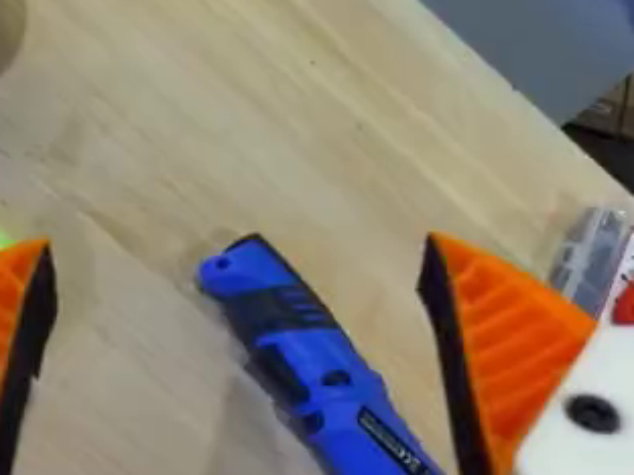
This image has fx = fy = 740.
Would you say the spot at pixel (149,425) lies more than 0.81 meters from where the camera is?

No

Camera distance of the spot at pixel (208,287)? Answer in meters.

Approximately 0.40 meters

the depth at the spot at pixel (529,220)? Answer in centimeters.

Approximately 57 centimeters

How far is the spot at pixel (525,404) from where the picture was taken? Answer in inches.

Approximately 5 inches

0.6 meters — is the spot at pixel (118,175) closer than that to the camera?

Yes

